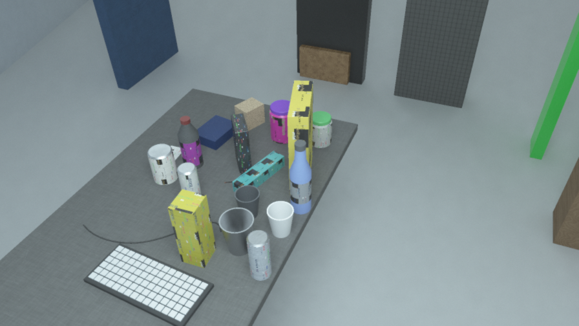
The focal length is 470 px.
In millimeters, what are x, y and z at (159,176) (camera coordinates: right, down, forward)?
(-394, 42, 1422)

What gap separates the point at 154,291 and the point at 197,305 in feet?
0.382

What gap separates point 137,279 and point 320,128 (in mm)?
715

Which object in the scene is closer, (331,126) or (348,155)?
(331,126)

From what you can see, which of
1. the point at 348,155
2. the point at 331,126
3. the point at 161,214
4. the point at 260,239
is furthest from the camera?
the point at 348,155

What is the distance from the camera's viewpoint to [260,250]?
42.92 inches

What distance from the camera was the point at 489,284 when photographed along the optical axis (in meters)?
2.053

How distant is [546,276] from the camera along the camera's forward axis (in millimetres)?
2078

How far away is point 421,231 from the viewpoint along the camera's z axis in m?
2.299

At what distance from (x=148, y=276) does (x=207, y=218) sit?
0.207 m

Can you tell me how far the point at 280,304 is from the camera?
1.997 m

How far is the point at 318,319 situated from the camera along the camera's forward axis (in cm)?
194.1

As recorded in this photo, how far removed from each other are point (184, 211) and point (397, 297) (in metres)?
1.257

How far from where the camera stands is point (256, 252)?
109.3 centimetres

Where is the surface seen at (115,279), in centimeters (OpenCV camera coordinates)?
(-43.0, 28.6, 115.9)

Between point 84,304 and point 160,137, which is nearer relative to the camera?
point 84,304

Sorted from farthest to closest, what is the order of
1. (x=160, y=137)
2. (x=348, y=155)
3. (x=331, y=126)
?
(x=348, y=155), (x=160, y=137), (x=331, y=126)

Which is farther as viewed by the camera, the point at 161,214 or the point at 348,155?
the point at 348,155

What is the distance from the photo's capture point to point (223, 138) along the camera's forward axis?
1.590 m

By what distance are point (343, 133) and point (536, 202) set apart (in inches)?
54.67

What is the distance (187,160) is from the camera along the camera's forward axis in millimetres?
1479

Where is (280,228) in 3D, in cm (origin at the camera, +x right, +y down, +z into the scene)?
(-2.3, 17.3, 124.1)

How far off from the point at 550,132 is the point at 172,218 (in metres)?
2.269
